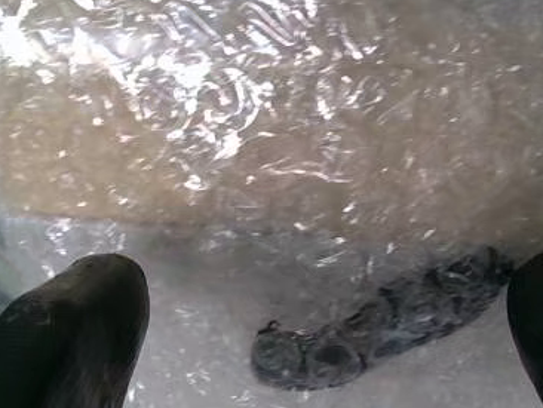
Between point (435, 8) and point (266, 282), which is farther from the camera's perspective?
point (266, 282)

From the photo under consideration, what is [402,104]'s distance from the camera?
0.089 m

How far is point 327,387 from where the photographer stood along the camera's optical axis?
118 mm

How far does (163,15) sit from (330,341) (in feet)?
0.203

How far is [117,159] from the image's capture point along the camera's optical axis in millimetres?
102

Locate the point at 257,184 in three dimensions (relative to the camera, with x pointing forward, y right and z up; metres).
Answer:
(0.099, -0.002, 0.003)

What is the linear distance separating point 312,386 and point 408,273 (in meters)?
0.033

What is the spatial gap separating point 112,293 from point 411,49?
5.5 cm

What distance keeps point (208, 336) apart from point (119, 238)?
26mm

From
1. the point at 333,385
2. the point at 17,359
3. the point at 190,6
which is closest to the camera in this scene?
the point at 17,359

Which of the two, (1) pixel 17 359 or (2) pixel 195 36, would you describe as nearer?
(1) pixel 17 359

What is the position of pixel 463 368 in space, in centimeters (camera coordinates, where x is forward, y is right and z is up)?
(11.4, 3.7, -3.2)

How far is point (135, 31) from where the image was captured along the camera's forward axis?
92 mm

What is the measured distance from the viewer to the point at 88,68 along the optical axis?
9.6 cm

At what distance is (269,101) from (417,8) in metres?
0.025

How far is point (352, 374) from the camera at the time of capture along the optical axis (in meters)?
0.112

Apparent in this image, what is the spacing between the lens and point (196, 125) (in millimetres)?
97

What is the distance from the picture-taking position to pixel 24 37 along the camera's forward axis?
9.6cm

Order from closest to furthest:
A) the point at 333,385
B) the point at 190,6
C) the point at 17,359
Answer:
the point at 17,359, the point at 190,6, the point at 333,385

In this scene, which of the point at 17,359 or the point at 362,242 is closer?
the point at 17,359

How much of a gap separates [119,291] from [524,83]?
0.066m

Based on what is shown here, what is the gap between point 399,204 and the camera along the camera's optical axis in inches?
3.79

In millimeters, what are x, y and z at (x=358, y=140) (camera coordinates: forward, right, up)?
(93, 13, 10)
